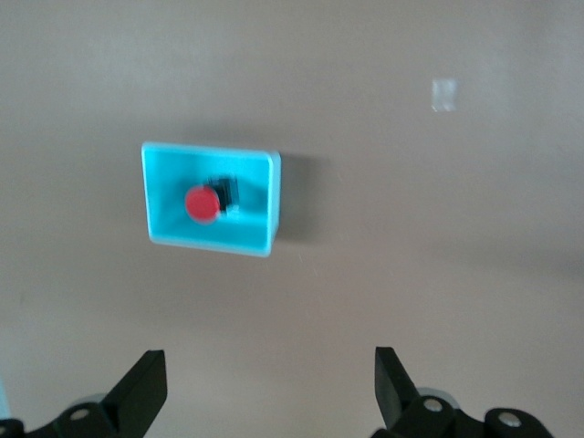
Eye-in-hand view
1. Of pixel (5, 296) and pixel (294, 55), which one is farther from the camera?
pixel (5, 296)
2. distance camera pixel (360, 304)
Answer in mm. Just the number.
461
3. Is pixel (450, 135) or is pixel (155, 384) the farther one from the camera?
pixel (450, 135)
